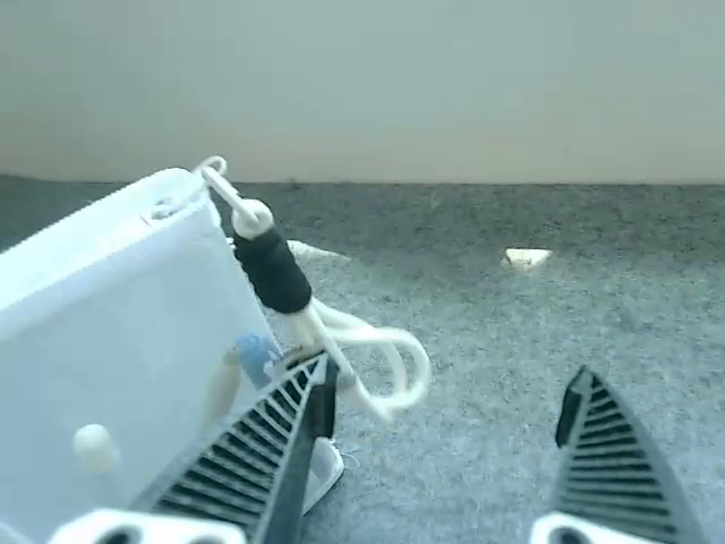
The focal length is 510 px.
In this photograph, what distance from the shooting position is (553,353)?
1.077 feet

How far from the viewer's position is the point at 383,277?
407 mm

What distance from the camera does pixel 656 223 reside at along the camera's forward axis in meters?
0.398

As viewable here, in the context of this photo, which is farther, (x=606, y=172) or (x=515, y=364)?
(x=606, y=172)

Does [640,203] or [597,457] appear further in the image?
[640,203]

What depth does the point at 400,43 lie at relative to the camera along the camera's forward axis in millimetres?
410

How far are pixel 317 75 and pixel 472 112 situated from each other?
0.138m

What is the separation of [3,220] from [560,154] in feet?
2.010

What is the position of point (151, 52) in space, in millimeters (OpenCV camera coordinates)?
(-205, -202, 470)

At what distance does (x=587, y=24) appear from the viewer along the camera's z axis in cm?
36.7

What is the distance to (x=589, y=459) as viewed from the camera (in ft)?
0.299

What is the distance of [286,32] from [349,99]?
74 millimetres

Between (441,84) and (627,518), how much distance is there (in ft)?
1.303

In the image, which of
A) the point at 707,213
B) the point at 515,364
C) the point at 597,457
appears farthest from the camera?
the point at 707,213

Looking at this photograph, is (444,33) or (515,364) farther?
(444,33)

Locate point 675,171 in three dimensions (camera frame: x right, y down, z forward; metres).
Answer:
(0.249, -0.083, 0.425)

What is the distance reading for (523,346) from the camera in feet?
1.103

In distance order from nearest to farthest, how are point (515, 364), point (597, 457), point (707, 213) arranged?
point (597, 457), point (515, 364), point (707, 213)

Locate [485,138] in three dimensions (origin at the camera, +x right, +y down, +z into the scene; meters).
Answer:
(0.097, -0.118, 0.451)

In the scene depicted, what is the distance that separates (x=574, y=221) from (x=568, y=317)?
10.3 centimetres

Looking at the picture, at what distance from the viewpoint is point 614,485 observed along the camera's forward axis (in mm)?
84

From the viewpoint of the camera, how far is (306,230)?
0.472 meters

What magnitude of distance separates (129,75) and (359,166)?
0.778 ft
